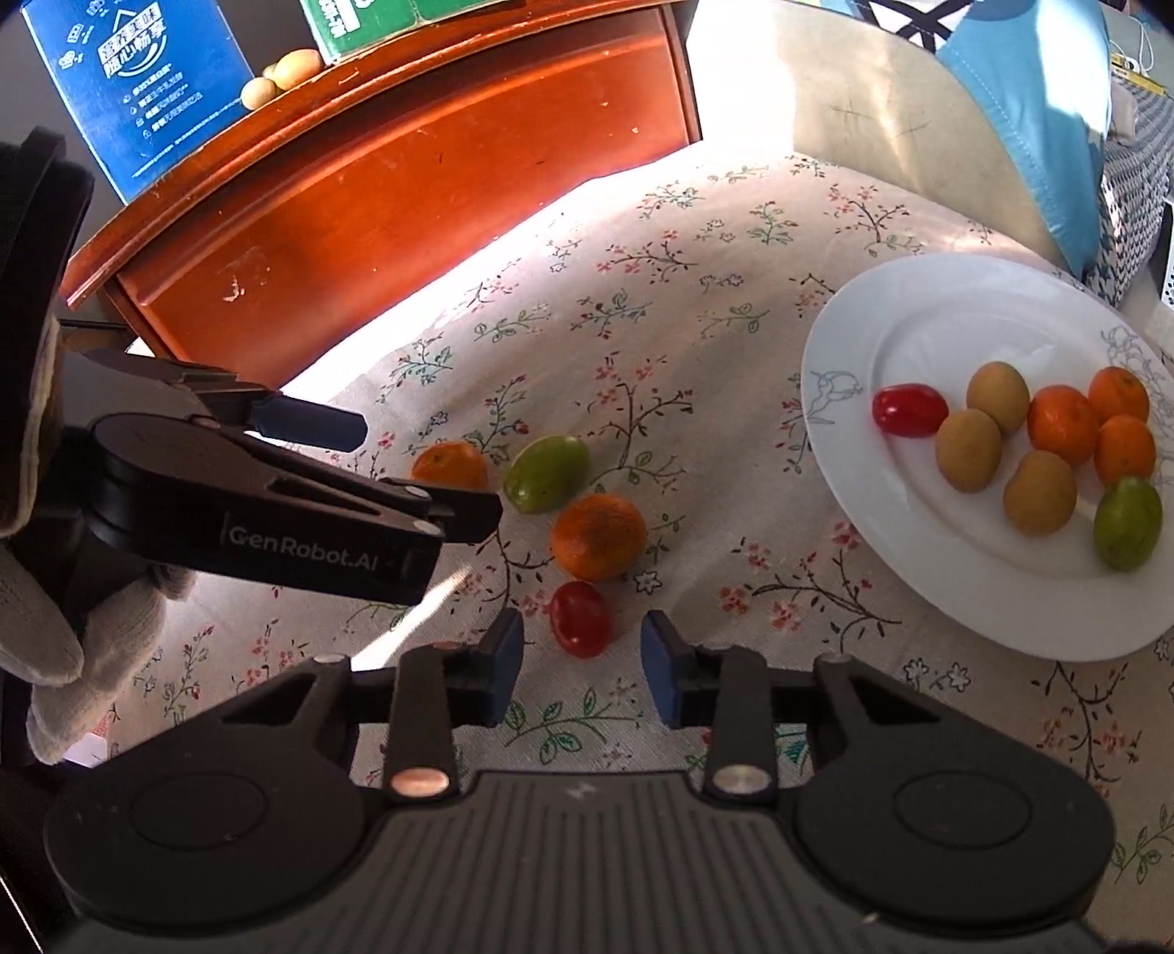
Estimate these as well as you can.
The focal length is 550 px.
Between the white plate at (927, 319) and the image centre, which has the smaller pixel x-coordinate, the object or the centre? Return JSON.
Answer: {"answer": "the centre"}
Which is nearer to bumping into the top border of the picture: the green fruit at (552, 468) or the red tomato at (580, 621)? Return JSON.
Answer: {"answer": "the green fruit"}
